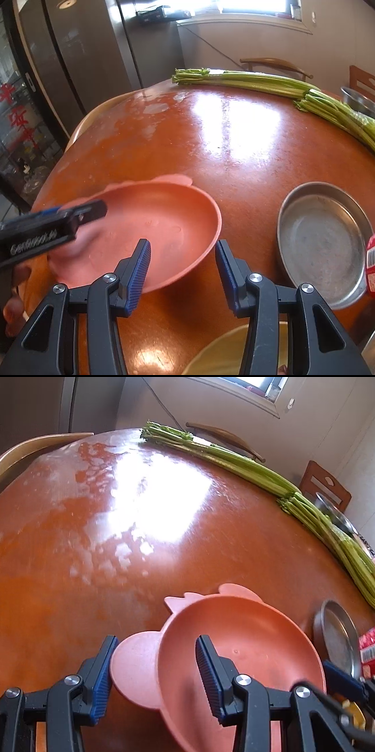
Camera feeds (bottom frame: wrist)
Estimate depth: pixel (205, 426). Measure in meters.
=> It's 1.03 meters away.
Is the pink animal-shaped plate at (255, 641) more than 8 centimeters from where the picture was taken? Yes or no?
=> Yes.
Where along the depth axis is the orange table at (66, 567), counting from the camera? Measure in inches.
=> Around 6 inches.
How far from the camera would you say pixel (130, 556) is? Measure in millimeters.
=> 188 millimeters.
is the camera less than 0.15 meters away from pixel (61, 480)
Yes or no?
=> No.
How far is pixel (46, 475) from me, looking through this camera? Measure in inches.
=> Pixel (46, 475) sits about 9 inches away.
